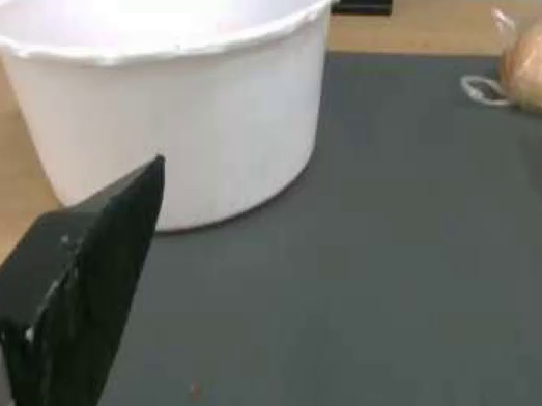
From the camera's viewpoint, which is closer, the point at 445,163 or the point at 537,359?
the point at 537,359

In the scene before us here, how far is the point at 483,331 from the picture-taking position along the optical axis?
0.770 feet

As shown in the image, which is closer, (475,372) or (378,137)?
(475,372)

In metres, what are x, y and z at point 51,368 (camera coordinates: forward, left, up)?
(0.082, 0.034, -0.019)

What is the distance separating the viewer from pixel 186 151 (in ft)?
0.90

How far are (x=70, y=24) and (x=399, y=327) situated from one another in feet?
1.00

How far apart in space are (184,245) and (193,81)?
76 mm

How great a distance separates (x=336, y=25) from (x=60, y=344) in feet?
1.91

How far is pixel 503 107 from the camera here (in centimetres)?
42.3

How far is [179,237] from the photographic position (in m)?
0.30

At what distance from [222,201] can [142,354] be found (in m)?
0.09

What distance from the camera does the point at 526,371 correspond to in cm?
21.6

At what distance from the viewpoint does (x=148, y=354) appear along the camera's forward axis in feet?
0.78

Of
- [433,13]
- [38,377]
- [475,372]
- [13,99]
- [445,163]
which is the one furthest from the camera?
[433,13]

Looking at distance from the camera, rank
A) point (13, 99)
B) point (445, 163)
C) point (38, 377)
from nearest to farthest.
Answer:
point (38, 377) < point (445, 163) < point (13, 99)

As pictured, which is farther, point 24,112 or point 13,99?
point 13,99

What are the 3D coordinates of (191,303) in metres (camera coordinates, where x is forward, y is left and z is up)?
(0.259, 0.039, -0.038)

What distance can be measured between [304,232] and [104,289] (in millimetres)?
206

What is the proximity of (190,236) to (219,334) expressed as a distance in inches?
2.78

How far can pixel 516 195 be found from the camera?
32.0 cm

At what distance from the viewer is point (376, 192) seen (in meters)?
0.33

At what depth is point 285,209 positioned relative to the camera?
318mm

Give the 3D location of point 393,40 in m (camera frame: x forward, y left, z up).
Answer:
(0.569, -0.142, 0.141)
